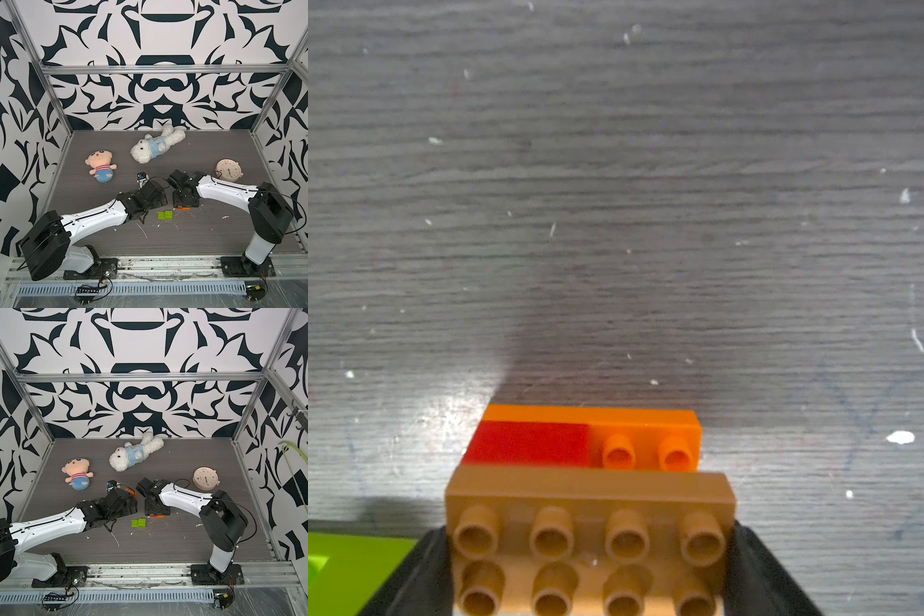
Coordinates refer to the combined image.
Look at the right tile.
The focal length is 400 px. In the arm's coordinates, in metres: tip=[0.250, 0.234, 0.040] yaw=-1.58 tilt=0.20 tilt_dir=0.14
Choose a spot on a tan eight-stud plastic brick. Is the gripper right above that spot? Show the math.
Tan eight-stud plastic brick: pixel (589, 552)
Going straight down, the gripper lands at: (602, 547)
Gap right in the image ~ -0.002 m
Gap up in the image ~ 0.006 m
Image right, in the arm's axes = (cos(yaw), sin(yaw)) = (cos(-1.58), sin(-1.58)) = (-0.009, -1.000)
Image up, in the arm's axes = (-sin(yaw), cos(yaw)) = (1.000, -0.009)
Move = gap right * image right + gap up * image up = -0.002 * (-0.009, -1.000) + 0.006 * (1.000, -0.009) = (0.006, 0.002) m
New position = tip + move = (0.250, 0.234) + (0.006, 0.002) = (0.256, 0.236) m
Length of the move = sqrt(0.006**2 + 0.002**2) = 0.006 m
Lined up (within 0.02 m)? 0.006 < 0.02, so yes
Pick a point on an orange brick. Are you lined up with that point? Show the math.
Orange brick: pixel (640, 447)
Going straight down, the gripper lands at: (602, 547)
Gap right in the image ~ 0.010 m
Gap up in the image ~ 0.013 m
Image right, in the arm's axes = (cos(yaw), sin(yaw)) = (cos(-1.58), sin(-1.58)) = (-0.009, -1.000)
Image up, in the arm's axes = (-sin(yaw), cos(yaw)) = (1.000, -0.009)
Move = gap right * image right + gap up * image up = 0.010 * (-0.009, -1.000) + 0.013 * (1.000, -0.009) = (0.013, -0.010) m
New position = tip + move = (0.250, 0.234) + (0.013, -0.010) = (0.263, 0.224) m
Length of the move = sqrt(0.013**2 + (-0.010)**2) = 0.016 m
Lined up (within 0.02 m)? 0.016 < 0.02, so yes
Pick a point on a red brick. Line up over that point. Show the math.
Red brick: pixel (525, 444)
Going straight down, the gripper lands at: (602, 547)
Gap right in the image ~ -0.019 m
Gap up in the image ~ 0.019 m
Image right, in the arm's axes = (cos(yaw), sin(yaw)) = (cos(-1.58), sin(-1.58)) = (-0.009, -1.000)
Image up, in the arm's axes = (-sin(yaw), cos(yaw)) = (1.000, -0.009)
Move = gap right * image right + gap up * image up = -0.019 * (-0.009, -1.000) + 0.019 * (1.000, -0.009) = (0.019, 0.019) m
New position = tip + move = (0.250, 0.234) + (0.019, 0.019) = (0.269, 0.253) m
Length of the move = sqrt(0.019**2 + 0.019**2) = 0.027 m
Already lined up (within 0.02 m)? 0.027 >= 0.02, so no
